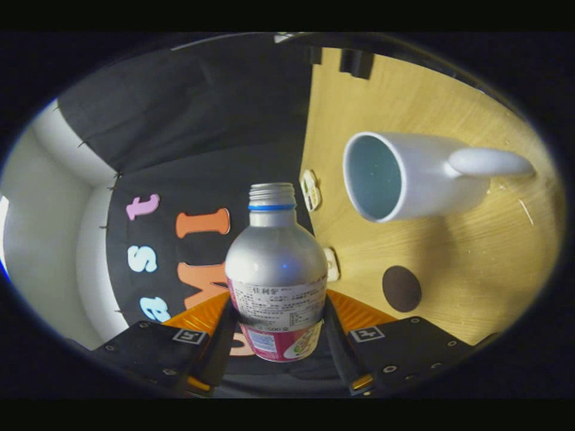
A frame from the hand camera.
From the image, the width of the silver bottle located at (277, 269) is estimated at 0.06 metres.
